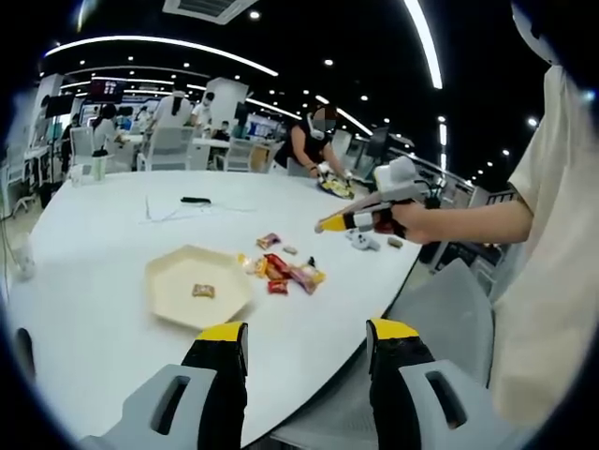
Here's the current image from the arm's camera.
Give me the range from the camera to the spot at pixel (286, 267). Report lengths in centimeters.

45.4

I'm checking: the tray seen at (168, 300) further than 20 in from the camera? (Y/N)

N.

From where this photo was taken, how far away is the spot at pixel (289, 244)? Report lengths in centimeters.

59.8

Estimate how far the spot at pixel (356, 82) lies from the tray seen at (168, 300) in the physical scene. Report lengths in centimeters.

468.6

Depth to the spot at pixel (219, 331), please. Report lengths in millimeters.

90

